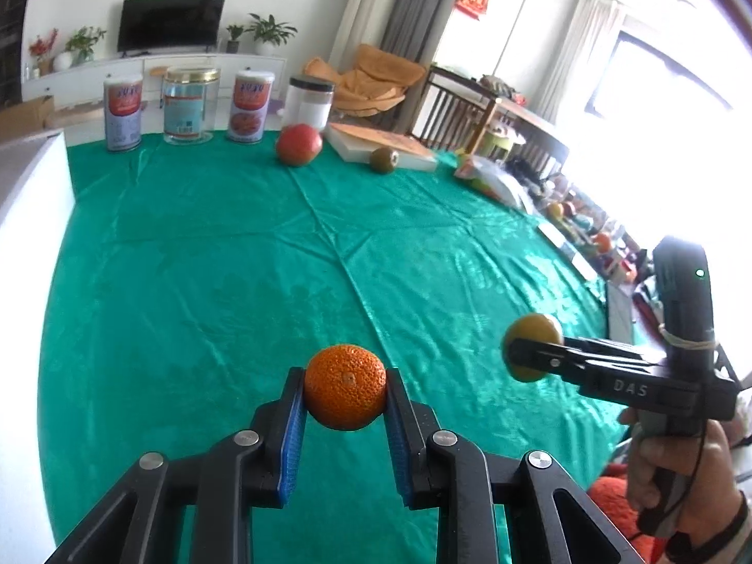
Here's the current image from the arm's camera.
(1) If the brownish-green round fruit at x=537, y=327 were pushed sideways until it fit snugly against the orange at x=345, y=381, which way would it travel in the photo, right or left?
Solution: left
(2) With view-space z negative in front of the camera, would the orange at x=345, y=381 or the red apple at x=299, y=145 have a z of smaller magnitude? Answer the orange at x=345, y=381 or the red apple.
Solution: the orange
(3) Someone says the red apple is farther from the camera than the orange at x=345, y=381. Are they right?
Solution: yes
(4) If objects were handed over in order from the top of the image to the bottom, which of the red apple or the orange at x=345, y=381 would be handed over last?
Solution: the orange
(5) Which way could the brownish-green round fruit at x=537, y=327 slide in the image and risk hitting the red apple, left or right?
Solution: left
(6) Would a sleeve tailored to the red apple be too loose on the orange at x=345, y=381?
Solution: yes
